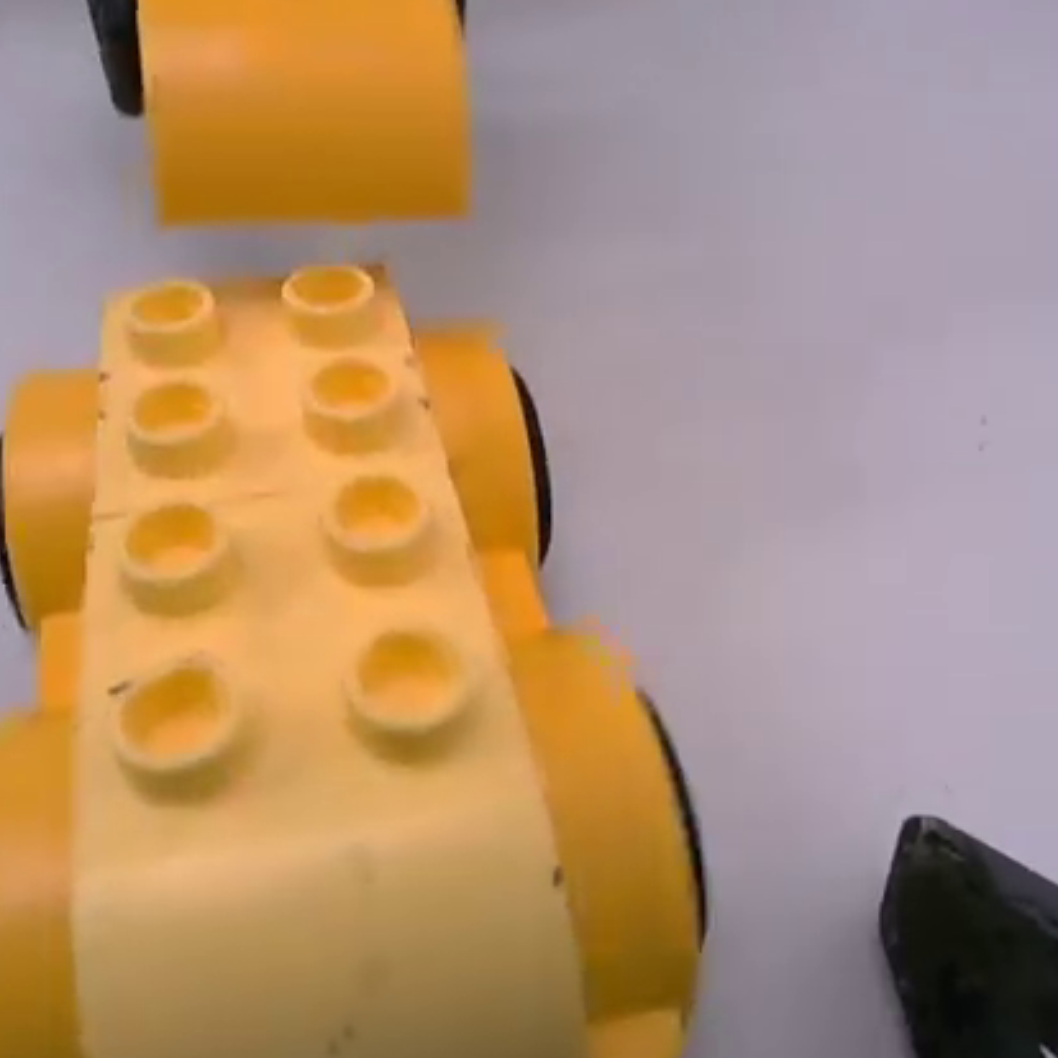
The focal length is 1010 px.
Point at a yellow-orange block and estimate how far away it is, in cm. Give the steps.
Location: (308, 106)
Endpoints: (142, 57), (462, 51)
Span in the image = √((462 - 142)² + (57 - 51)²) = 320 px
Physical span ≈ 3.2 cm
Depth = focal length · physical span / span in the image = 1010 · 3.2 / 320 = 10.1 cm
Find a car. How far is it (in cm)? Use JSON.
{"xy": [272, 557], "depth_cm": 8.2}
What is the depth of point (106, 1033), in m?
0.062
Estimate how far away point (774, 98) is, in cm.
23.3
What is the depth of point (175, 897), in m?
0.064
